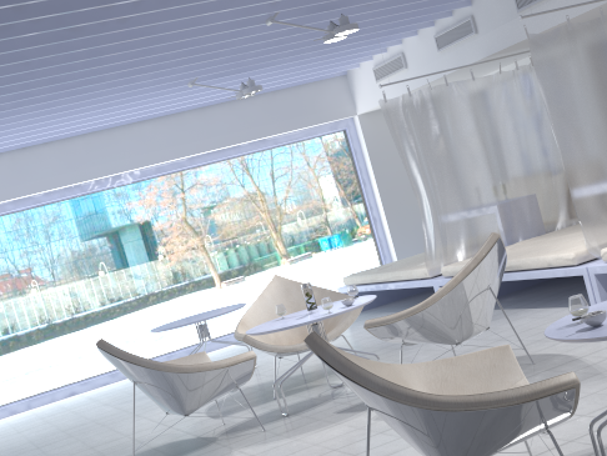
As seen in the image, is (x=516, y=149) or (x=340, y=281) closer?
(x=516, y=149)

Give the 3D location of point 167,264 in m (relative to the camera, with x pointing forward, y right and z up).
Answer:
(13.16, -1.59, -0.43)

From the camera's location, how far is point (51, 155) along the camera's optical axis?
36.2 ft

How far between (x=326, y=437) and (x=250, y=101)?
665cm

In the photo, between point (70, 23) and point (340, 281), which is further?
point (340, 281)

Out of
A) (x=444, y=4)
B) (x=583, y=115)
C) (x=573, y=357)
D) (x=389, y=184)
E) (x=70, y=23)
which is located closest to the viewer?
(x=573, y=357)

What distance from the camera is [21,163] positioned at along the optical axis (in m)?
10.9

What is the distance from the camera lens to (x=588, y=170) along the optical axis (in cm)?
725

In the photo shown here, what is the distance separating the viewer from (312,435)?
19.0 ft

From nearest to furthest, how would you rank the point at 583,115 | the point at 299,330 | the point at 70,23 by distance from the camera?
the point at 70,23 < the point at 583,115 < the point at 299,330

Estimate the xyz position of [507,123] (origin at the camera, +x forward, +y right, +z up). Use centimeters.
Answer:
(962, 178, 91)

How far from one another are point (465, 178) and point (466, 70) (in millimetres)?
1399

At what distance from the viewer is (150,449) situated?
676 cm

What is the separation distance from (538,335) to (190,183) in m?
7.15

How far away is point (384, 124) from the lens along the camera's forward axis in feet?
40.4

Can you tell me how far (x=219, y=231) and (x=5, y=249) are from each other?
245 cm

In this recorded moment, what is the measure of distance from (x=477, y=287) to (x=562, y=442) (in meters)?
1.81

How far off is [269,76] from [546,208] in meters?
2.96

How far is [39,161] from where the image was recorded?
11.0 m

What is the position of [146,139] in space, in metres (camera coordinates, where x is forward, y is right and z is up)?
(11.37, -1.57, 0.89)

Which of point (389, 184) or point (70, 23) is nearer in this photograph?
point (70, 23)

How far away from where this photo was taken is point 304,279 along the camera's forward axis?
45.0 ft

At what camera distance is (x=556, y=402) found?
3.25 meters
